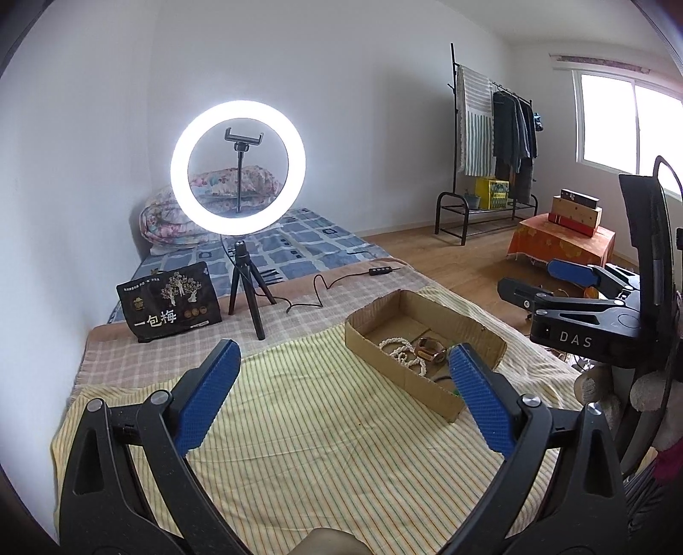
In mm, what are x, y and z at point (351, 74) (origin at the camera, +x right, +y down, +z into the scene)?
(64, -1426, 1541)

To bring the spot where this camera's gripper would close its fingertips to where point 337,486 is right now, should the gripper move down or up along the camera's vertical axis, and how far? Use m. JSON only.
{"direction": "down", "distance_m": 0.230}

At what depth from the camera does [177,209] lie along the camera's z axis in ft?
3.25

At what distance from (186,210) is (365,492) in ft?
1.70

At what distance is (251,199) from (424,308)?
96.2 centimetres

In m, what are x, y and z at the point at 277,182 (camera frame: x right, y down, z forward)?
(-0.317, -0.422, 1.198)

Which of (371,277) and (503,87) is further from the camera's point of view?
(503,87)

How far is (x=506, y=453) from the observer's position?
5.4 centimetres

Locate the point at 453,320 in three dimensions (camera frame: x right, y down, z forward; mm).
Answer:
(213, 98, 466)

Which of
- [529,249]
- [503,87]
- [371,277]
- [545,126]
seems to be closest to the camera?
[371,277]

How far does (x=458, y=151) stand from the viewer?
1.77 m

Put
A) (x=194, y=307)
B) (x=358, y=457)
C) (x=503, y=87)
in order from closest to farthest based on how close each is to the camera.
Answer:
(x=358, y=457) → (x=194, y=307) → (x=503, y=87)

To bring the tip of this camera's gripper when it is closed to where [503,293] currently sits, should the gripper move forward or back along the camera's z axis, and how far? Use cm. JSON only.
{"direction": "forward", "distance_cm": 4.5}

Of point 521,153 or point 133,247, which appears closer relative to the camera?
point 133,247

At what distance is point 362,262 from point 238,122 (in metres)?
0.56

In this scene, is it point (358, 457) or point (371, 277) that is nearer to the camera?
point (358, 457)

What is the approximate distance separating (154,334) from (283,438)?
0.39 metres

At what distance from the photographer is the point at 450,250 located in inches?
70.60

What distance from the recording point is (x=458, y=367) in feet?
0.33

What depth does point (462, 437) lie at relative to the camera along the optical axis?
28.6 centimetres

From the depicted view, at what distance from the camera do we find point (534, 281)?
4.329 ft

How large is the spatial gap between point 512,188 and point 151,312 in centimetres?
279.0

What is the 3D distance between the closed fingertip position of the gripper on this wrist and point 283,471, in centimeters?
26.6

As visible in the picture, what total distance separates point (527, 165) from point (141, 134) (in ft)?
9.93

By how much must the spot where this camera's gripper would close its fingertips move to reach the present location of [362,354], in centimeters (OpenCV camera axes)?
(3.4, 11.3, 31.2)

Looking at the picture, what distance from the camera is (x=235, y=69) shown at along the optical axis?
1223 millimetres

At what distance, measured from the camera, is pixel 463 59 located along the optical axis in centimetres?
176.3
